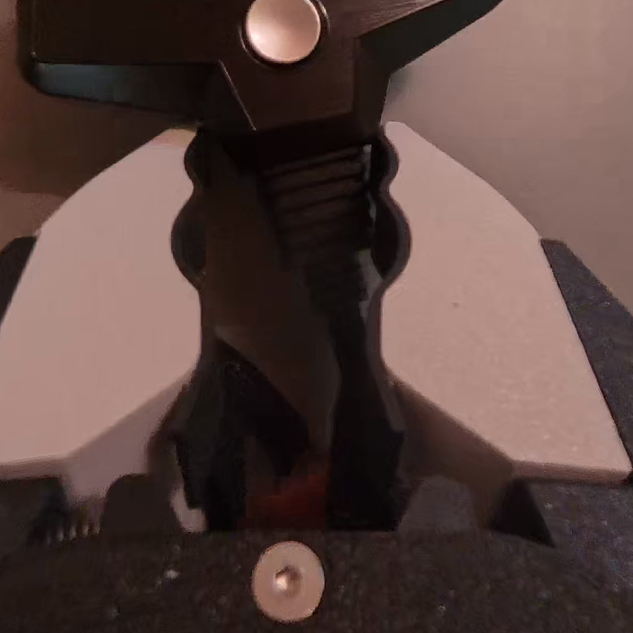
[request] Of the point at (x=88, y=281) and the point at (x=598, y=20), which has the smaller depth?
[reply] the point at (x=88, y=281)
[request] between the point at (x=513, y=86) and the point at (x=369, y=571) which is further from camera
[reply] the point at (x=513, y=86)
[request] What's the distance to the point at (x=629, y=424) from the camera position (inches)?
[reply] 2.9 in
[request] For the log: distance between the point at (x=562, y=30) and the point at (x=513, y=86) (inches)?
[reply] 0.9 in
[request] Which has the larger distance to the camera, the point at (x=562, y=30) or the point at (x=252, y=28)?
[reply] the point at (x=562, y=30)
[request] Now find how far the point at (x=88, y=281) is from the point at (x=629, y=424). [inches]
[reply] 2.8 in
